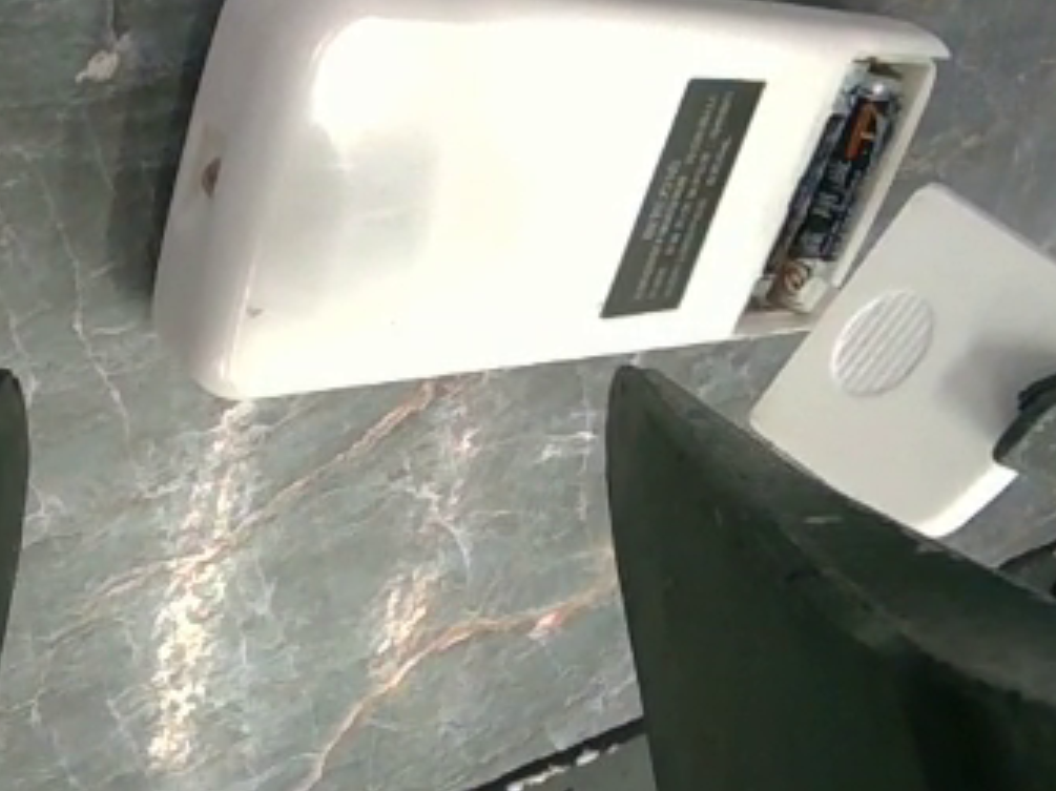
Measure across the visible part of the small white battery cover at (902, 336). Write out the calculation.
True size ~ 2.9 cm
Opposite edges: (839, 290), (1012, 416)
Size in the image = sqrt((1012 - 839)**2 + (416 - 290)**2) = 214 px
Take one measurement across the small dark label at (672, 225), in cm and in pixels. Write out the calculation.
True size ~ 3.6 cm
Opposite edges: (639, 313), (727, 80)
Size in the image = sqrt((727 - 639)**2 + (313 - 80)**2) = 249 px
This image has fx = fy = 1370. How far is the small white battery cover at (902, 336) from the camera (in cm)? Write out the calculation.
Depth = focal length * true size / size in the image = 1370 * 2.9 / 214 = 18.6 cm
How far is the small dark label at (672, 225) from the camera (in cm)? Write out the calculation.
Depth = focal length * true size / size in the image = 1370 * 3.6 / 249 = 19.8 cm
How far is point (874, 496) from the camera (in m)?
0.200
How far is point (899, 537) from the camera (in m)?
0.097
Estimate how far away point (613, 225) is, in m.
0.184
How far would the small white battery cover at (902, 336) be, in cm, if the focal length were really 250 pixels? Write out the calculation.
Depth = focal length * true size / size in the image = 250 * 2.9 / 214 = 3.4 cm
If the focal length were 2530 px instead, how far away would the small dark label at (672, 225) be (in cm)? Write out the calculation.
Depth = focal length * true size / size in the image = 2530 * 3.6 / 249 = 36.6 cm
